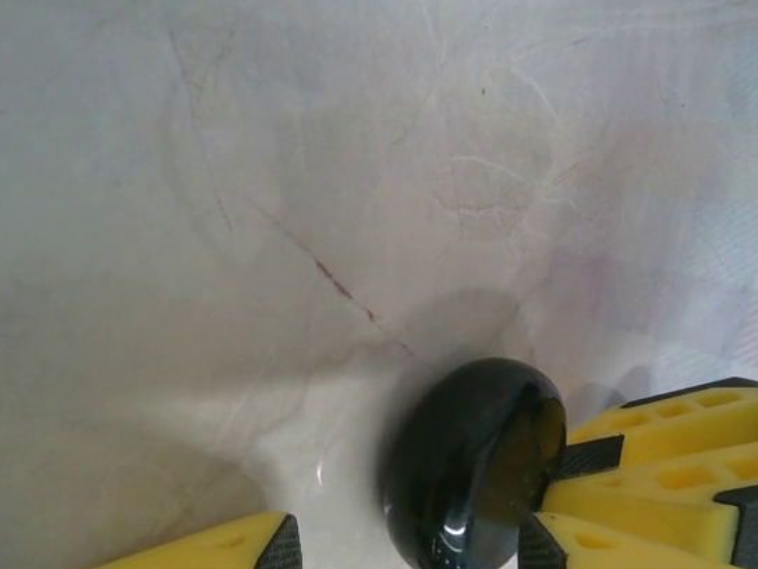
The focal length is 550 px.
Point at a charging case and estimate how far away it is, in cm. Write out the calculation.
Pixel: (470, 472)
Edges: (415, 567), (523, 364)
Span in the image = sqrt((523 - 415)^2 + (567 - 364)^2) = 230 px
Actual span: about 4.5 cm
Depth = focal length * actual span / span in the image = 550 * 4.5 / 230 = 10.8 cm
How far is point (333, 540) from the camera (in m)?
0.11
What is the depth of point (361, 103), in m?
0.08
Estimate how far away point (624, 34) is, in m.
0.13
